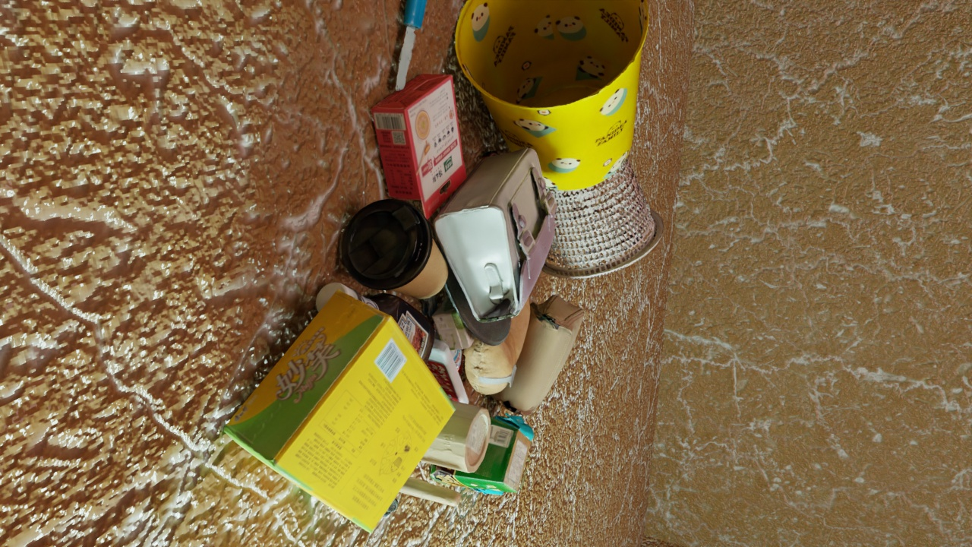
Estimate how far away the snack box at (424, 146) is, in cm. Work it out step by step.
Endpoints: (409, 80), (429, 217)
True size ≈ 15.3 cm
Size in the image = √((429 − 409)² + (217 − 80)²) = 138 px
Focal length ≈ 700 px
Distance from the camera = focal length × true size / size in the image = 700 × 15.3 / 138 = 77.6 cm
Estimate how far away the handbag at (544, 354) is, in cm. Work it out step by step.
Endpoints: (562, 298), (517, 410)
True size ≈ 19.9 cm
Size in the image = √((562 − 517)² + (410 − 298)²) = 121 px
Distance from the camera = focal length × true size / size in the image = 700 × 19.9 / 121 = 115.1 cm
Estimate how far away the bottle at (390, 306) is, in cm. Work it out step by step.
Endpoints: (320, 289), (434, 342)
True size ≈ 13.3 cm
Size in the image = √((434 − 320)² + (342 − 289)²) = 126 px
Distance from the camera = focal length × true size / size in the image = 700 × 13.3 / 126 = 73.9 cm
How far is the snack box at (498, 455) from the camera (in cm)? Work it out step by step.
Endpoints: (430, 467), (524, 467)
True size ≈ 13.6 cm
Size in the image = 524 − 430 = 94 px
Distance from the camera = focal length × true size / size in the image = 700 × 13.6 / 94 = 101.3 cm
